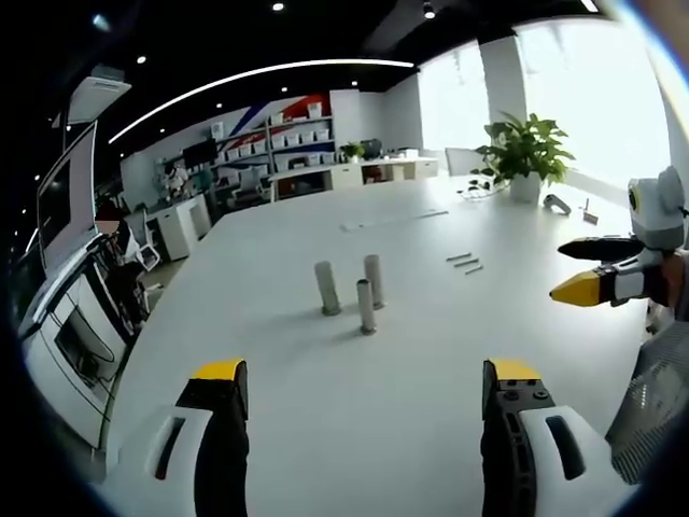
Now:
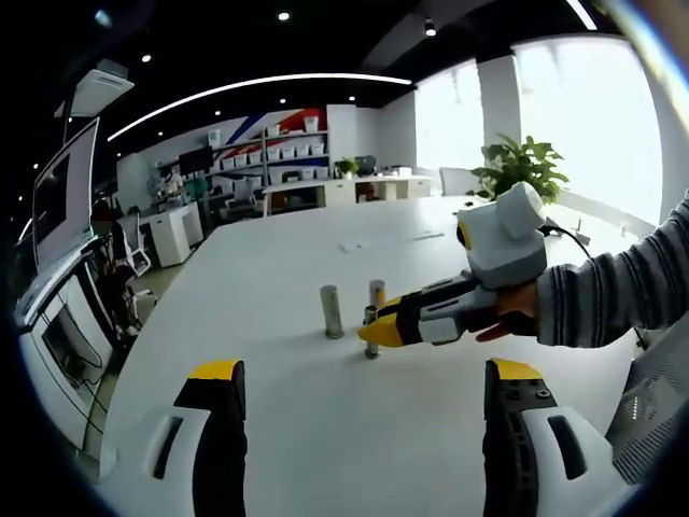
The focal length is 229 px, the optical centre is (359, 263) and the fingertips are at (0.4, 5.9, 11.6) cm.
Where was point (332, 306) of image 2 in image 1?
[327, 283]
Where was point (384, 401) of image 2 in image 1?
[379, 376]
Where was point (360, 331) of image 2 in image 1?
[356, 306]
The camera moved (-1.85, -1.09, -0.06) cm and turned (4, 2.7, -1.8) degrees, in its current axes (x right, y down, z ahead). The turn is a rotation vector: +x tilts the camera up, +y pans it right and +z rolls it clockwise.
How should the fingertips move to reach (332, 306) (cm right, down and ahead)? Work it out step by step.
Match in image 1: (327, 283)
Lens distortion: small
Without the rotation = (327, 283) rotated by (-4, -2.7, 1.8) degrees = (315, 298)
Parallax in x = 315 - 332 = -17 px
Pixels from centre = 315 - 359 = -44 px
Depth = (focal length * move right - pixels from centre * move ahead) / parallax = (229 * (-1.85) - (-44) * (-0.06)) / (-17) = (-423.65 - 2.64) / (-17) = -426.29 / (-17) = 25.1 cm
Right of the camera = (x - centre x) * depth / focal length = (332 - 359) * 25.1 / 229 = -3.0 cm
Down from the camera = (y - centre y) * depth / focal length = (306 - 263) * 25.1 / 229 = 4.7 cm
Offset = (right, down, depth) - fingertips = (-3.0, 4.7, 25.1) - (0.4, 5.9, 11.6) = (-3.4, -1.2, 13.5) cm
Would the fingertips close on that exact spot? no
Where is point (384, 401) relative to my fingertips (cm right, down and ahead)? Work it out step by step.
Match in image 1: (379, 376)
Lens distortion: too large to triangulate
Depth by eye: about 18.3 cm
Right of the camera: about 2.4 cm
Down from the camera: about 12.7 cm
Offset = (right, down, depth) - fingertips = (2.4, 12.7, 18.3) - (0.4, 5.9, 11.6) = (2.0, 6.8, 6.7) cm
Would the fingertips close on that exact spot? no
